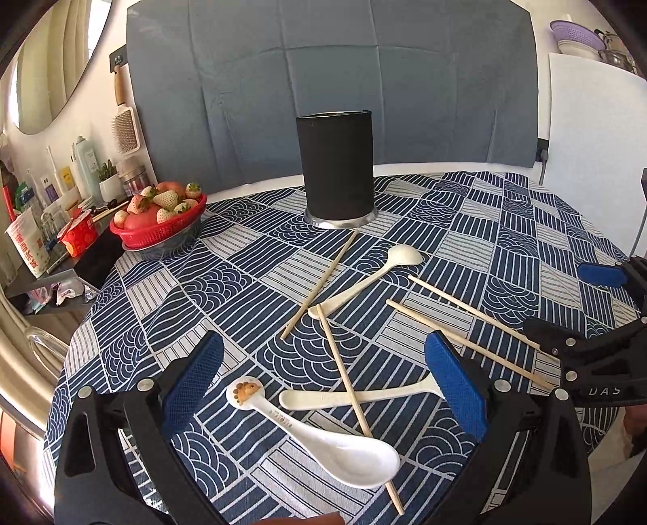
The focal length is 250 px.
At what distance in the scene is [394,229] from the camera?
33.8cm

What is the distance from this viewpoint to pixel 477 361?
0.543 ft

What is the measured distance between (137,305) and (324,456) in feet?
0.941

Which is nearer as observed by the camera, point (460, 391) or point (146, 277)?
point (460, 391)

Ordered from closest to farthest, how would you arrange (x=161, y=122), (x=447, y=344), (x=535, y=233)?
1. (x=447, y=344)
2. (x=535, y=233)
3. (x=161, y=122)

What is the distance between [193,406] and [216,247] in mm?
309

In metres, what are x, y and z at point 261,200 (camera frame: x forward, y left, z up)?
(0.466, 0.119, 0.121)

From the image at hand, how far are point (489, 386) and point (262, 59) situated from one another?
59.8 centimetres

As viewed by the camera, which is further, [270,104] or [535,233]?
[270,104]

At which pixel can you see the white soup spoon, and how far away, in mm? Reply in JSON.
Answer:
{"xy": [323, 436], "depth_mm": 133}

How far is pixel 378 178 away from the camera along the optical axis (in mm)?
488

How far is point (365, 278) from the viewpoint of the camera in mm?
265

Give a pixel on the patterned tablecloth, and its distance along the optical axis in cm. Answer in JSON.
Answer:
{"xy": [504, 226], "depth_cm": 32.3}

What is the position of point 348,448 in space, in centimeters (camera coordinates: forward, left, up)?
(12.3, -1.6, -11.6)

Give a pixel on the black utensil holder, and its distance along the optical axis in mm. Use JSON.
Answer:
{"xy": [335, 169], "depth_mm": 307}

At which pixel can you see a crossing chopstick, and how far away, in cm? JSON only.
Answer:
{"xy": [354, 401], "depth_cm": 15.2}

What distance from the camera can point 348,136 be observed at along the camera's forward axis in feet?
0.921

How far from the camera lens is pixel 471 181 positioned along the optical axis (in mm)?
458

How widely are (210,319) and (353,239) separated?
20.3 cm

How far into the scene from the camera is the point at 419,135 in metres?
0.524

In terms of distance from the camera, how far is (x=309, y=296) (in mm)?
248
